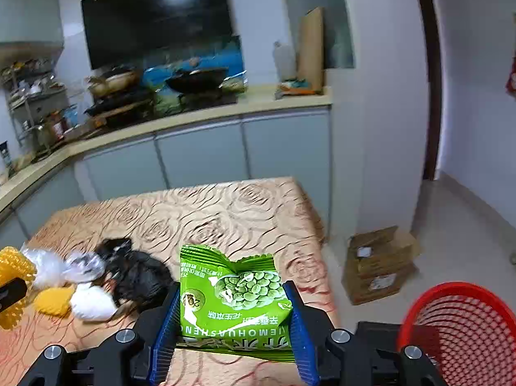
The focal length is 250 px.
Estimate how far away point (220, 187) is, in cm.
53.0
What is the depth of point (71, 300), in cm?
26.2
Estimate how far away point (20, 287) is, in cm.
15.2
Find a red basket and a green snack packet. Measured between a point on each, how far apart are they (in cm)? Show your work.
Red basket: at (437, 325), depth ~ 24.7 cm
Green snack packet: at (236, 308), depth ~ 9.9 cm
Difference in the image plane ~ 30.2 cm
Depth difference = 24.7 - 9.9 = 14.8 cm
Straight-line distance = sqrt(difference in the image plane**2 + depth difference**2) = sqrt(30.2**2 + 14.8**2) = 33.6 cm
